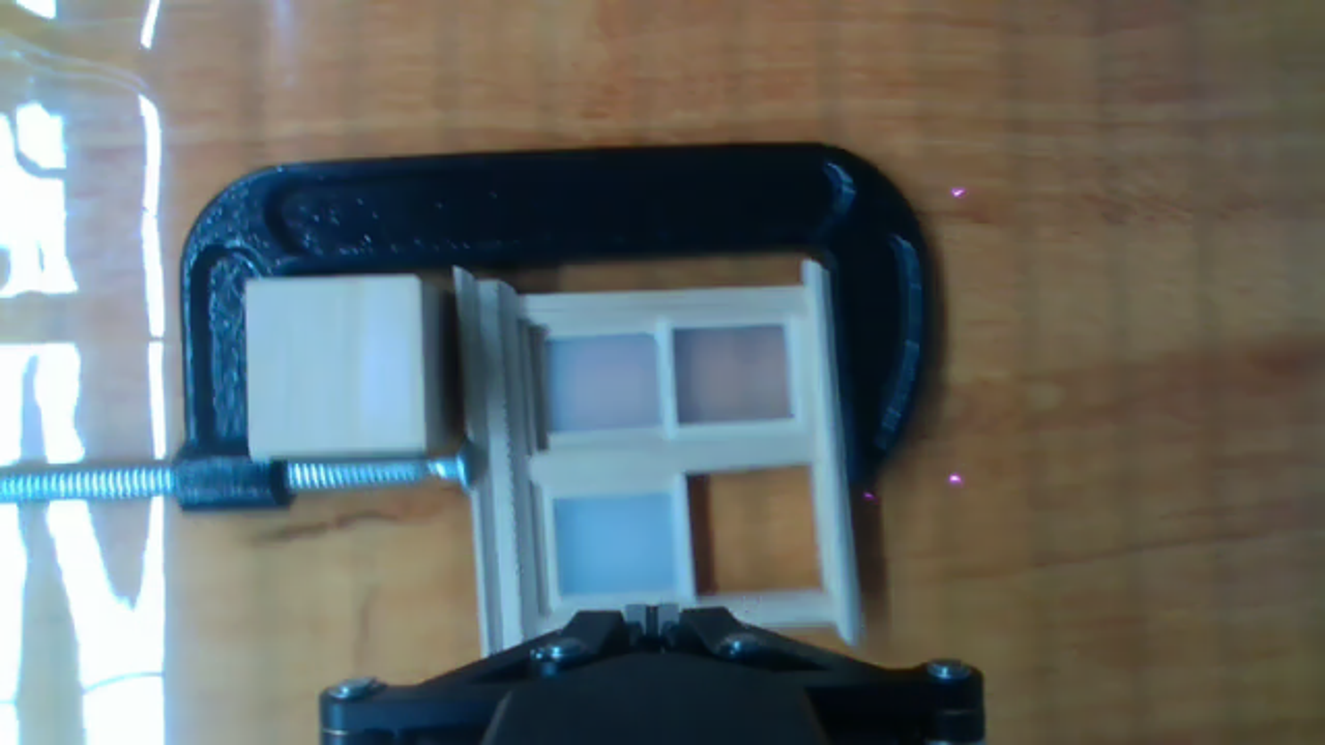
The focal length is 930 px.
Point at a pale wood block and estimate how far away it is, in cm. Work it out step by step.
Position in the image: (348, 367)
Edges: (247, 370), (458, 370)
Apparent size = 458 - 247 = 211 px
Actual size ≈ 7.4 cm
Distance from the camera = focal length × actual size / apparent size = 930 × 7.4 / 211 = 32.6 cm
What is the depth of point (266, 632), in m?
0.379
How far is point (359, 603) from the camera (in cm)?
38.2
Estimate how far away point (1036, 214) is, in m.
0.402
